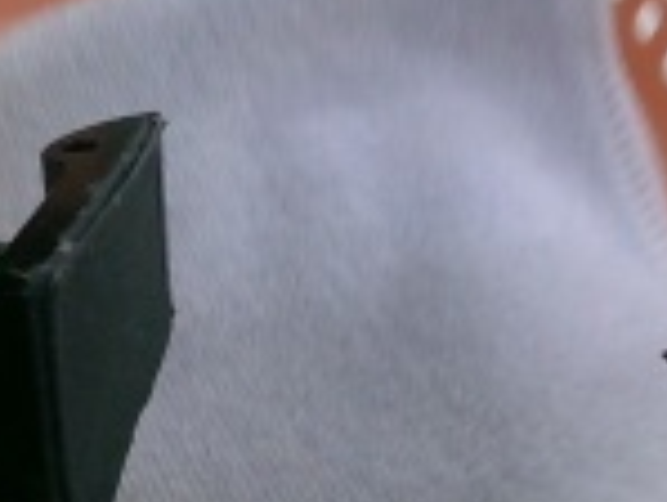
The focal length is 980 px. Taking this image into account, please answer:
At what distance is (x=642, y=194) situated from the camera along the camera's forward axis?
0.22 m

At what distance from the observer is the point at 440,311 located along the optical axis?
196mm

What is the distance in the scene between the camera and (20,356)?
0.07m

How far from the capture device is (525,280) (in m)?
0.20

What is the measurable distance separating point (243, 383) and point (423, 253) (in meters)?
0.04

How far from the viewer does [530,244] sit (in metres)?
0.20

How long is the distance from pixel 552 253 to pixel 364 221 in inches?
1.57

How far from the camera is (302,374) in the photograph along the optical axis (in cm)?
19.0

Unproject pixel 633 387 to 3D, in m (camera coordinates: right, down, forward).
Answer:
(0.058, 0.026, 0.193)

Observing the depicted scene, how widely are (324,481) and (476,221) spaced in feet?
0.20

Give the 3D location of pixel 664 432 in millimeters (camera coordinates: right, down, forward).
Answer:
(63, 34, 190)

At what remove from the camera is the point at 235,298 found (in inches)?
7.70

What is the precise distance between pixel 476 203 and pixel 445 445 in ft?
0.17

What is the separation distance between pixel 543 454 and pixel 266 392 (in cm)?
5.3

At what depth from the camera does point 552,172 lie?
218 millimetres

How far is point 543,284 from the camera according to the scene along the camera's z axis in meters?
0.20

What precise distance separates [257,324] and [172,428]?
0.03m

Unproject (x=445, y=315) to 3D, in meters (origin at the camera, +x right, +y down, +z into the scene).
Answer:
(0.022, 0.012, 0.196)
